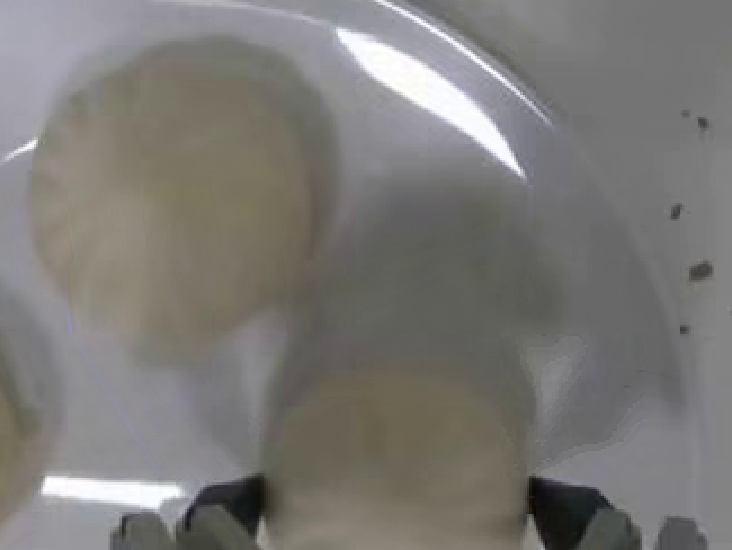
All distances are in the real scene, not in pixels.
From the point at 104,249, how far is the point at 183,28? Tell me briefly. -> roughly 0.069 meters
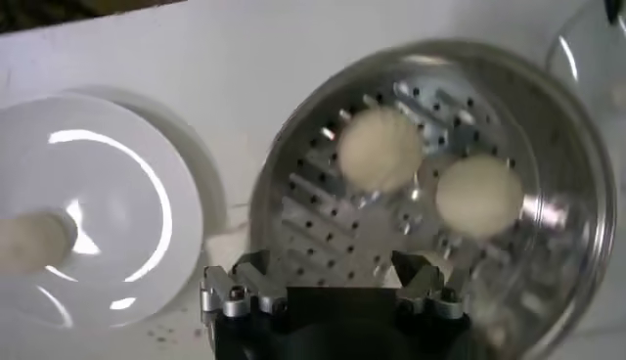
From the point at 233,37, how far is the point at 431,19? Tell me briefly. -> roughly 0.268 meters
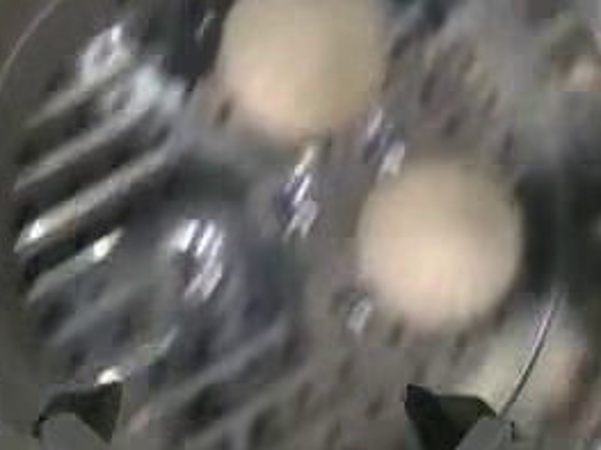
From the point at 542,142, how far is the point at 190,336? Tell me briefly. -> roughly 0.197 meters
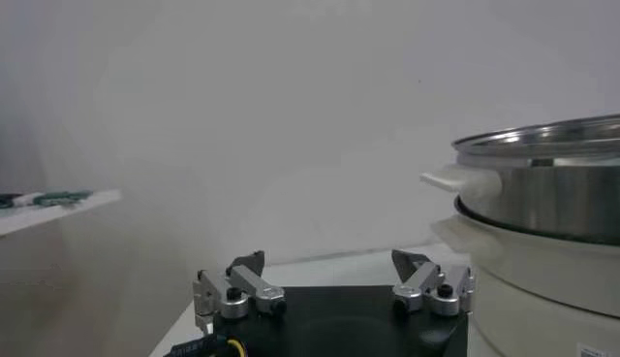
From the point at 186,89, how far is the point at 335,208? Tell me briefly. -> roughly 0.381 meters
